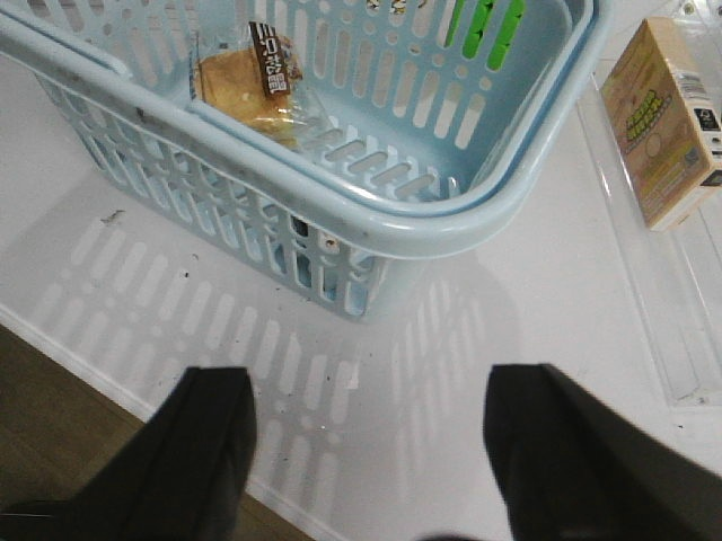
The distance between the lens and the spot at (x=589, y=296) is 42.1 cm.
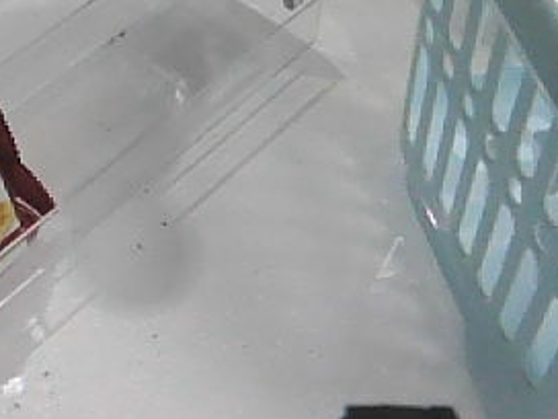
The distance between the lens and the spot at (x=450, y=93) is 37.5 cm.
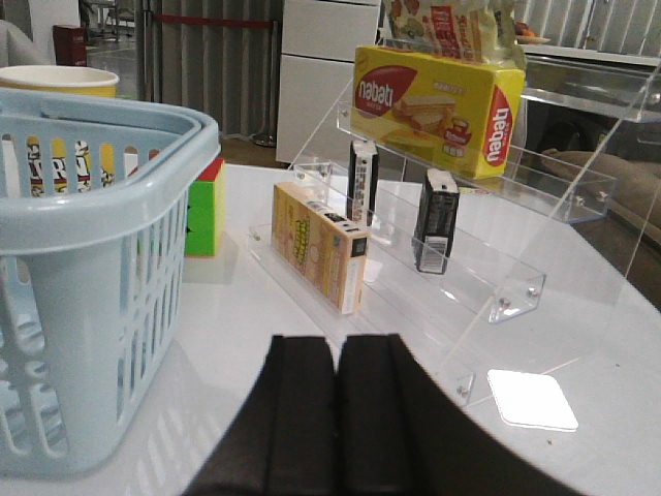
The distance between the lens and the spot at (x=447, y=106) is 44.7 cm.
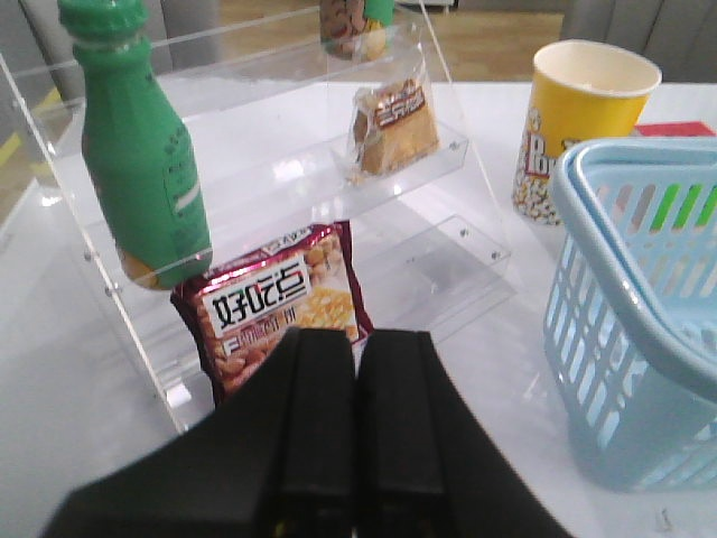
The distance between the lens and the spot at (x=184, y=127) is 35.0 cm.
